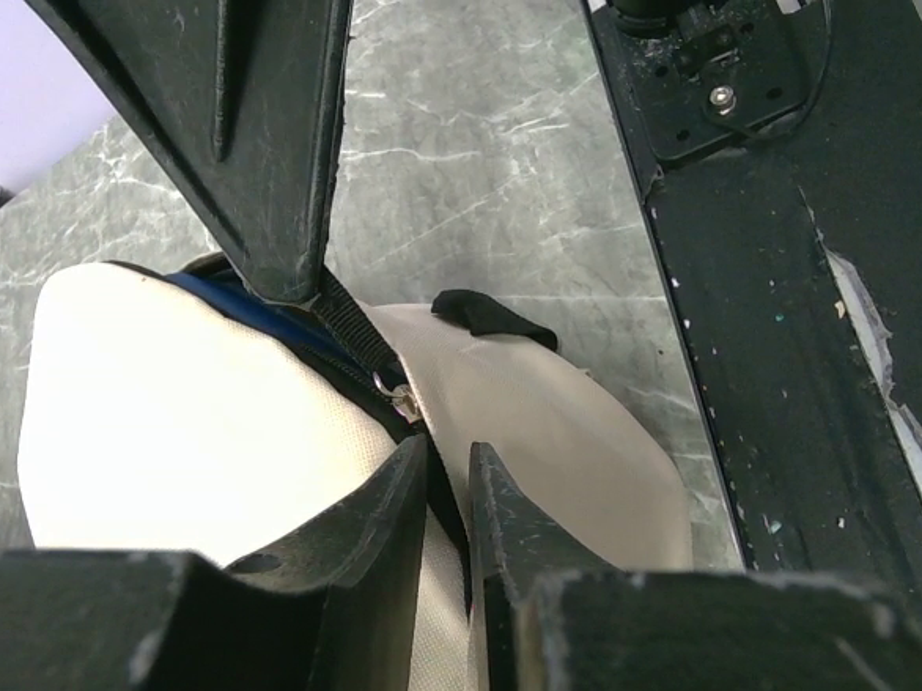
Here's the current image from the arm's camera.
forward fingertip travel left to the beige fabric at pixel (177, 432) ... 0.021 m.
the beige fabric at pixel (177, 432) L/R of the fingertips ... Left.
